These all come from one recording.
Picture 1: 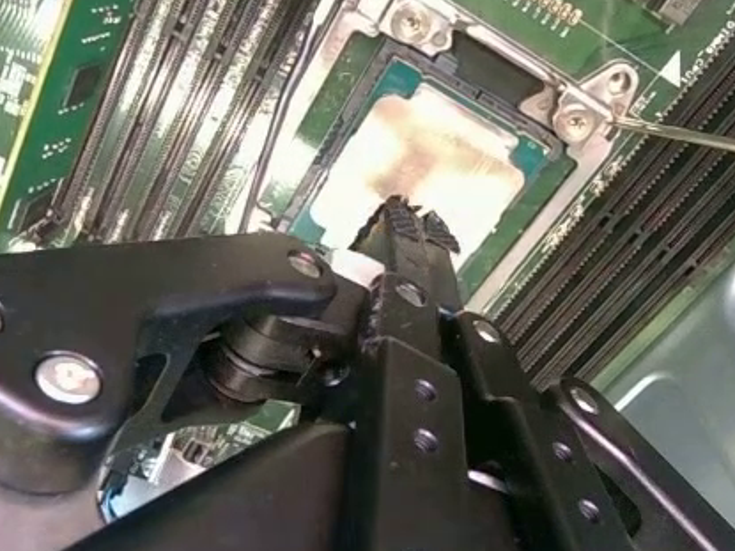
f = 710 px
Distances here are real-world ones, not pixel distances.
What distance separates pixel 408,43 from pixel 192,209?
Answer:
7.0cm
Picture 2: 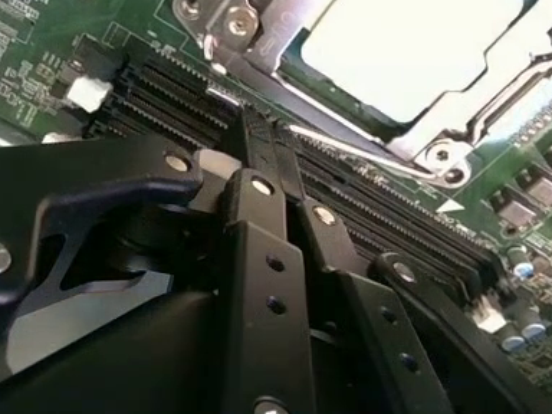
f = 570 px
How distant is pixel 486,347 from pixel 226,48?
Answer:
9.3cm
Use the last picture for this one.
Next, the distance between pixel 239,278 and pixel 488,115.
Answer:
10.5cm
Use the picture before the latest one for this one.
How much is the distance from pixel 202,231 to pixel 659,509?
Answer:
13.0cm
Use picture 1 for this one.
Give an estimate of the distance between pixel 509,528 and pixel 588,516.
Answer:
1.0cm
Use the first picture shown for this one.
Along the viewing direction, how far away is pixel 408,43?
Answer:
15.8cm
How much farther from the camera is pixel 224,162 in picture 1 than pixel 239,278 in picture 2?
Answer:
9.2cm
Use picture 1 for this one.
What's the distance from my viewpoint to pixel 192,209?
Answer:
18.4cm
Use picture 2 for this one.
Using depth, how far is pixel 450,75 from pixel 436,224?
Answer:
5.5cm
